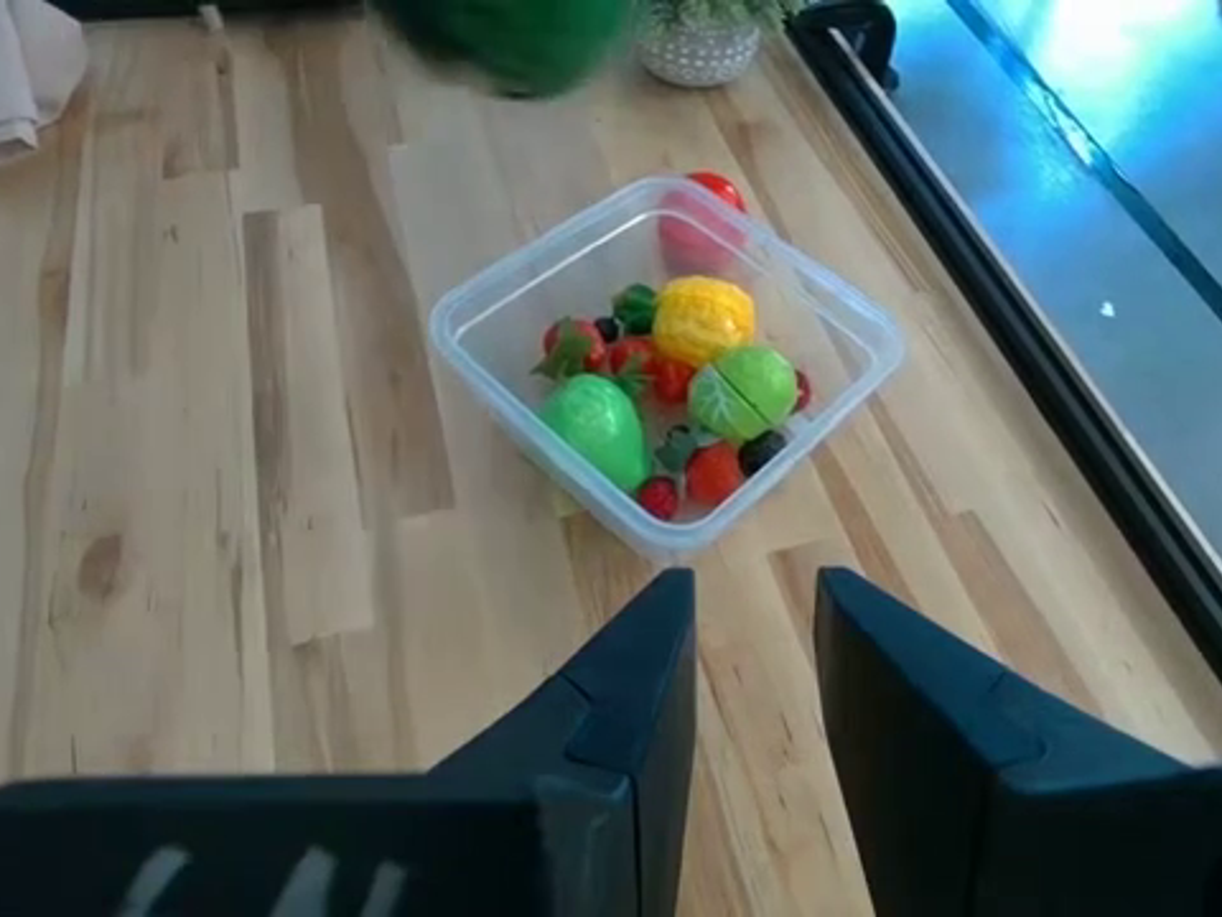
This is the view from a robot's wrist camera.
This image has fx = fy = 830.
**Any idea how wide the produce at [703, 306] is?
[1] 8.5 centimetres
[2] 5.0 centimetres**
2

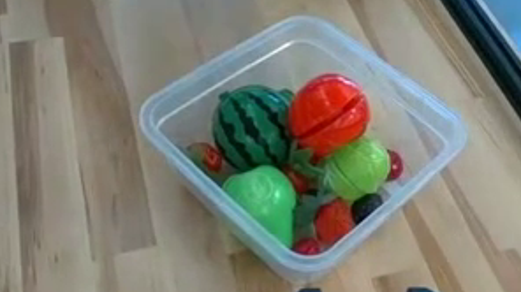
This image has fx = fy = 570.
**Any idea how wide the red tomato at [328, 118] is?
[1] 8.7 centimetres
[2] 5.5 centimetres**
2

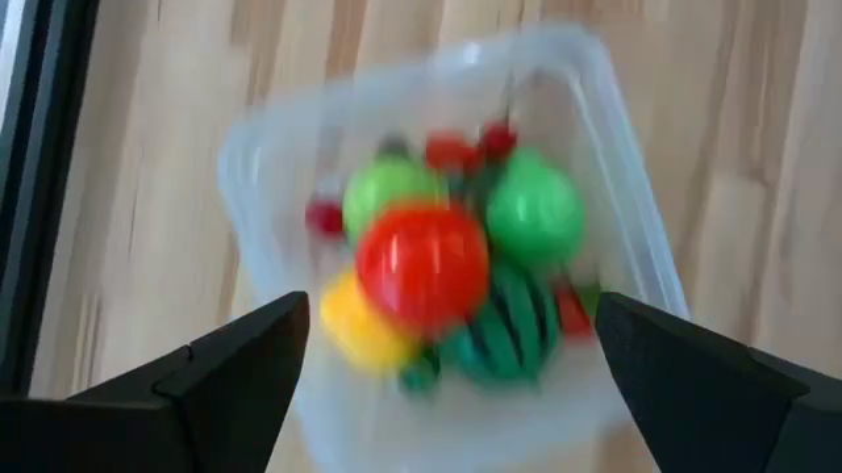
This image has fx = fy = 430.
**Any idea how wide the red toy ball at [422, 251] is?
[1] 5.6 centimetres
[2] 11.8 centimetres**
1

